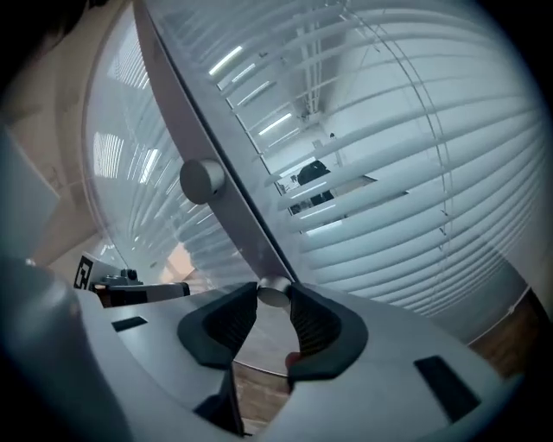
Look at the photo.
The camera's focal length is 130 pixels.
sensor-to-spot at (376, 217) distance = 9 centimeters
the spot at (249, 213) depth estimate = 10 centimeters
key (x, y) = no key in this image
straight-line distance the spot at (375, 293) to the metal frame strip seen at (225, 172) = 19 centimeters
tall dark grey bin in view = 0
